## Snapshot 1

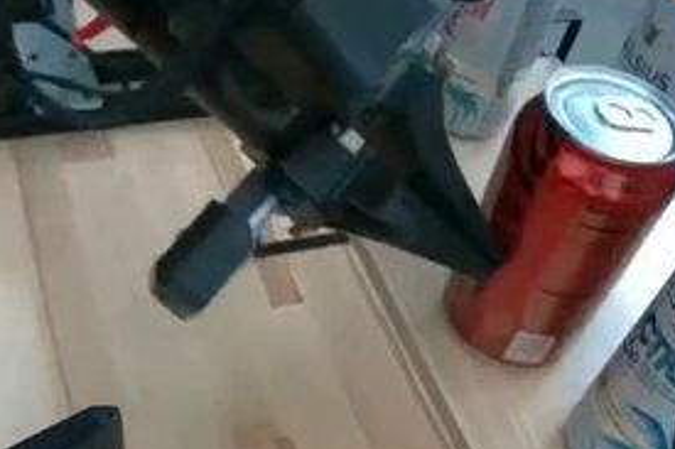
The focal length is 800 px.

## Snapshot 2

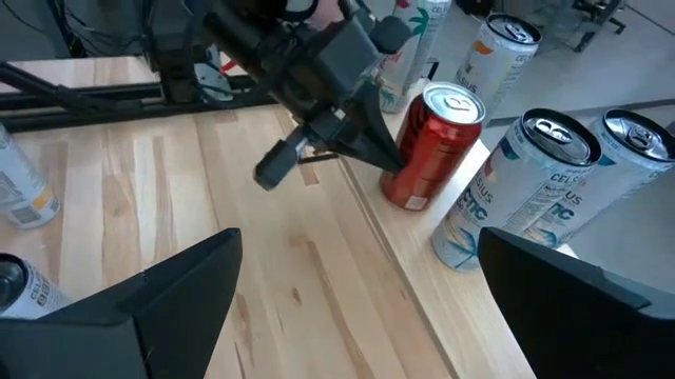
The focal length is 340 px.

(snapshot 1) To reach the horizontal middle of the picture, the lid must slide left.
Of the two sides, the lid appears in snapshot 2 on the right.
